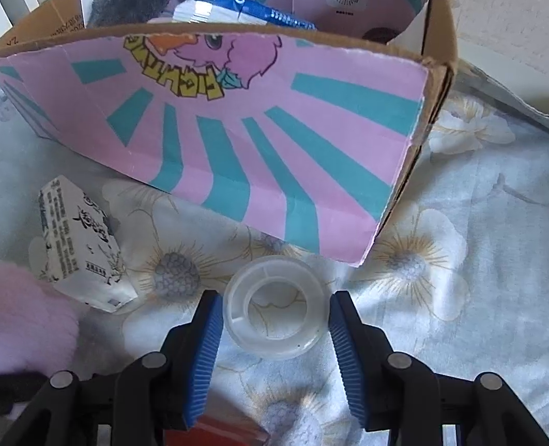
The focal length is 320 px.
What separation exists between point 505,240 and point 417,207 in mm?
60

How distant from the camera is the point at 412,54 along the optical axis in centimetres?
7.0

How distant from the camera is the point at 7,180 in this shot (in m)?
0.21

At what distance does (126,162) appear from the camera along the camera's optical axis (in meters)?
0.18

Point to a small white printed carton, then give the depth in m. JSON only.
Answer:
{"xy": [82, 249], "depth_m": 0.122}

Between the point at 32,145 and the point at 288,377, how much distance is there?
289mm

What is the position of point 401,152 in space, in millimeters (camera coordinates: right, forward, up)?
(41, 96, 23)

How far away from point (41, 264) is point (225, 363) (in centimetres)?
14.5

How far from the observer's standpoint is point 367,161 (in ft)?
0.34

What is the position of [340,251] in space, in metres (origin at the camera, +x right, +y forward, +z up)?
(0.031, 0.148, -0.013)

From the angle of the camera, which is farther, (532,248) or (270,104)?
(532,248)

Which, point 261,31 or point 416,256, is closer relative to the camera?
point 261,31

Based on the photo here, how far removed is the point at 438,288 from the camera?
0.464ft

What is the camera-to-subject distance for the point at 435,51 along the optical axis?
79mm

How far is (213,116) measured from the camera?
0.12 meters

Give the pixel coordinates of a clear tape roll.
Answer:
[274,313]

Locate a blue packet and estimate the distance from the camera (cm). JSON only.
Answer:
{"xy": [232, 9], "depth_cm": 12.1}

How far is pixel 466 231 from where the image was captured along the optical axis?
0.509 feet

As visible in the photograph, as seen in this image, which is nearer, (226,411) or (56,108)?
(226,411)

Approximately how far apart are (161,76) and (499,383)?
5.93 inches
